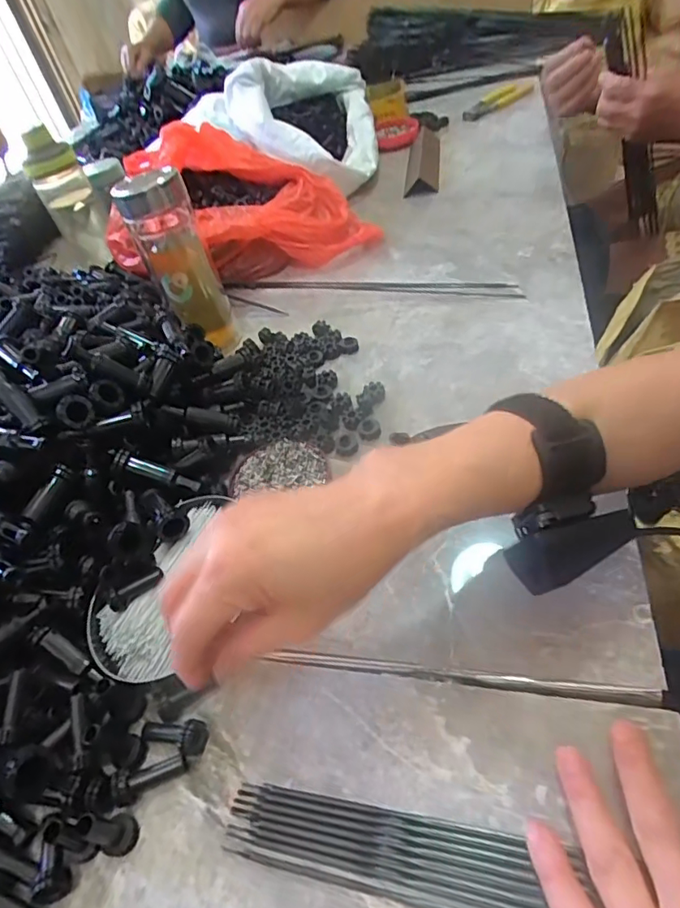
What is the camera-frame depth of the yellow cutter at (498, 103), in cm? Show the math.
Edge pixels: (462, 115), (533, 84)
Actual size across the line of sight ~ 14.5 cm
Size in pixels = sqrt((533 - 462)**2 + (115 - 84)**2) = 77 px
Focal length ~ 530 px
Distance = focal length * actual size / size in pixels = 530 * 14.5 / 77 = 99.8 cm
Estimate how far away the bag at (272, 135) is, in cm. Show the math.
Edge pixels: (201, 98), (373, 176)
Actual size across the line of sight ~ 30.3 cm
Size in pixels = sqrt((373 - 201)**2 + (176 - 98)**2) = 189 px
Distance = focal length * actual size / size in pixels = 530 * 30.3 / 189 = 85.0 cm
